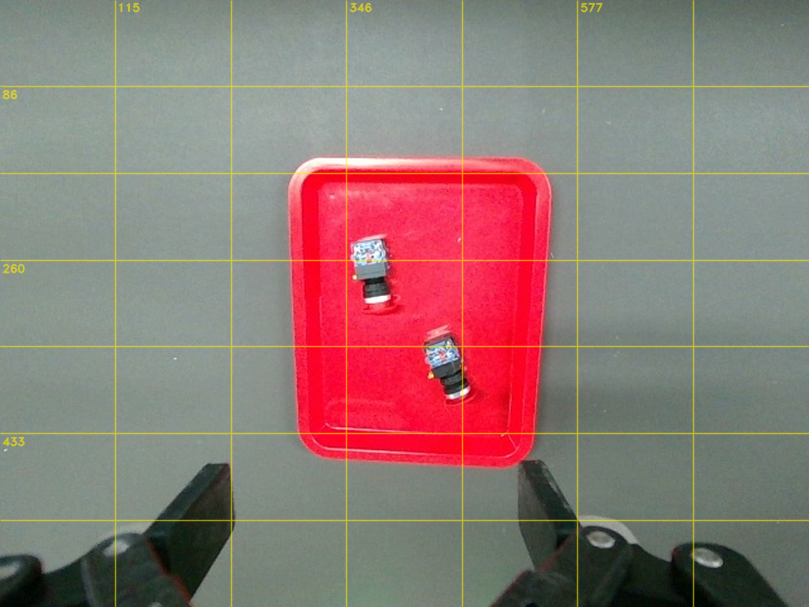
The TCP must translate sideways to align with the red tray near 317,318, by 9.2 centimetres left.
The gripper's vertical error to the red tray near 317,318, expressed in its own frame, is 1.8 centimetres up.
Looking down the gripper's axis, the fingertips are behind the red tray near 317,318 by 39.1 centimetres.
